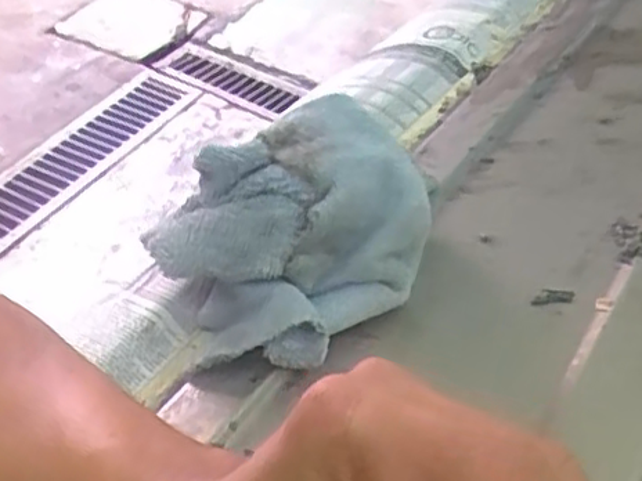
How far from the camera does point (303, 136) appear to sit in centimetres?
39.0

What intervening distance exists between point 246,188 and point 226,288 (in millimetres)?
57

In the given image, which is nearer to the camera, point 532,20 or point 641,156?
point 641,156

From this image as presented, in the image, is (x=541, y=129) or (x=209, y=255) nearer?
(x=209, y=255)

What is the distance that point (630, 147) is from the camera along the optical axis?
530mm

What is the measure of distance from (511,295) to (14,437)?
25.7cm

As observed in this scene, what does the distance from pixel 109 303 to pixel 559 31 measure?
1.380 ft

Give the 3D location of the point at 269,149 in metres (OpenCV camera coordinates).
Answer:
(-0.025, -0.043, 0.389)

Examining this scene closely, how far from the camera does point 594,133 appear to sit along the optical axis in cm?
53.9

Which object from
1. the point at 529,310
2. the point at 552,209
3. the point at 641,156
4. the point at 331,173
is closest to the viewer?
the point at 331,173

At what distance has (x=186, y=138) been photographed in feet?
9.631

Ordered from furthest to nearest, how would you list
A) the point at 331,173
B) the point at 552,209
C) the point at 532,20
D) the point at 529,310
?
the point at 532,20
the point at 552,209
the point at 529,310
the point at 331,173

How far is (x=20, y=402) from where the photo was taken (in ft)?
0.943

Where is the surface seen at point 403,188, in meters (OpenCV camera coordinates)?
(0.038, -0.024, 0.381)

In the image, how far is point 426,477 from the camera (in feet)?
0.587

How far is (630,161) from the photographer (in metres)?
0.517

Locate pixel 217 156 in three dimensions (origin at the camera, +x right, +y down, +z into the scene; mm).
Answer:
(-50, -40, 391)

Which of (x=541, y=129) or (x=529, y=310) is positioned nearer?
(x=529, y=310)

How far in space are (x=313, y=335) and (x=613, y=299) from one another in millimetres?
160

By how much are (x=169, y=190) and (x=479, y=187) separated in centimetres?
242.5

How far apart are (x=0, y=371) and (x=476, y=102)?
0.376m

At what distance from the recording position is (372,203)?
14.92 inches

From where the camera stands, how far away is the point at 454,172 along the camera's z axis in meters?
0.508
